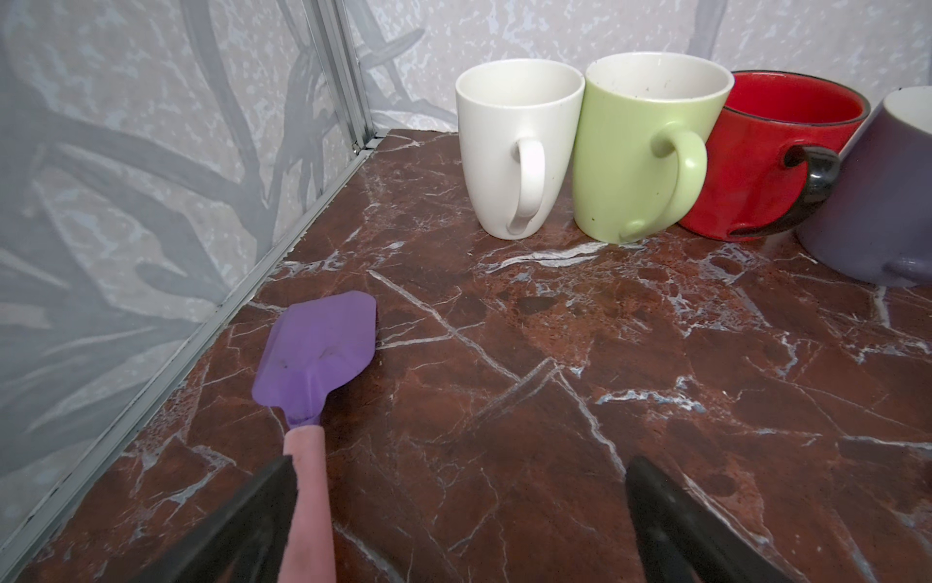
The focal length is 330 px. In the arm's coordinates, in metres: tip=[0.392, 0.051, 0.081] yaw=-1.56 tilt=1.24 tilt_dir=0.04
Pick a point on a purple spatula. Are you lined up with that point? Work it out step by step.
Purple spatula: pixel (318, 348)
Where the gripper would land if lowered straight down: (472, 534)
Gap right in the image ≈ -0.083 m
Gap up in the image ≈ 0.078 m
Image right, in the arm's axes = (cos(yaw), sin(yaw)) = (cos(-1.56), sin(-1.56)) = (0.011, -1.000)
Image up, in the arm's axes = (-sin(yaw), cos(yaw)) = (1.000, 0.011)
Move = gap right · image right + gap up · image up = -0.083 · (0.011, -1.000) + 0.078 · (1.000, 0.011) = (0.077, 0.084) m
New position = tip + move = (0.392, 0.051) + (0.077, 0.084) = (0.469, 0.135) m
Distance to move = √(0.077² + 0.084²) = 0.114 m
Lined up (within 0.02 m)? 0.114 ≥ 0.02, so no
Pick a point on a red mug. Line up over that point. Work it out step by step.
Red mug: pixel (777, 157)
Where the gripper would land if lowered straight down: (472, 534)
Gap right in the image ≈ 0.191 m
Gap up in the image ≈ 0.160 m
Image right, in the arm's axes = (cos(yaw), sin(yaw)) = (cos(-1.56), sin(-1.56)) = (0.011, -1.000)
Image up, in the arm's axes = (-sin(yaw), cos(yaw)) = (1.000, 0.011)
Move = gap right · image right + gap up · image up = 0.191 · (0.011, -1.000) + 0.160 · (1.000, 0.011) = (0.162, -0.189) m
New position = tip + move = (0.392, 0.051) + (0.162, -0.189) = (0.554, -0.138) m
Distance to move = √(0.162² + (-0.189)²) = 0.249 m
Lined up to begin with (within 0.02 m)? 0.249 ≥ 0.02, so no
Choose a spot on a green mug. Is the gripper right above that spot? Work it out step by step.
Green mug: pixel (641, 151)
Where the gripper would land if lowered straight down: (472, 534)
Gap right in the image ≈ 0.107 m
Gap up in the image ≈ 0.158 m
Image right, in the arm's axes = (cos(yaw), sin(yaw)) = (cos(-1.56), sin(-1.56)) = (0.011, -1.000)
Image up, in the arm's axes = (-sin(yaw), cos(yaw)) = (1.000, 0.011)
Move = gap right · image right + gap up · image up = 0.107 · (0.011, -1.000) + 0.158 · (1.000, 0.011) = (0.159, -0.105) m
New position = tip + move = (0.392, 0.051) + (0.159, -0.105) = (0.551, -0.054) m
Distance to move = √(0.159² + (-0.105)²) = 0.191 m
Lined up (within 0.02 m)? 0.191 ≥ 0.02, so no
